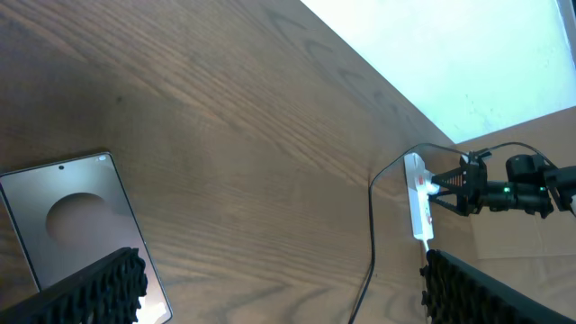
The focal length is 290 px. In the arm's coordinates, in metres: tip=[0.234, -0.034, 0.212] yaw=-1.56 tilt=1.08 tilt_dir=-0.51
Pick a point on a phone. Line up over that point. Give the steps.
Phone: pixel (73, 219)
Going straight down, the gripper lands at: (105, 279)
Error right in the picture ≈ -0.035 m
Error up in the picture ≈ 0.044 m
Picture right, in the arm's axes = (cos(yaw), sin(yaw)) = (cos(-1.56), sin(-1.56)) = (0.011, -1.000)
Picture up, in the arm's axes = (-sin(yaw), cos(yaw)) = (1.000, 0.011)
Move = error right * picture right + error up * picture up = -0.035 * (0.011, -1.000) + 0.044 * (1.000, 0.011) = (0.044, 0.035) m
Goal = tip + move = (0.234, -0.034) + (0.044, 0.035) = (0.278, 0.001) m
Distance to move = sqrt(0.044^2 + 0.035^2) = 0.056 m
Already lined up (within 0.02 m)? 0.056 >= 0.02, so no
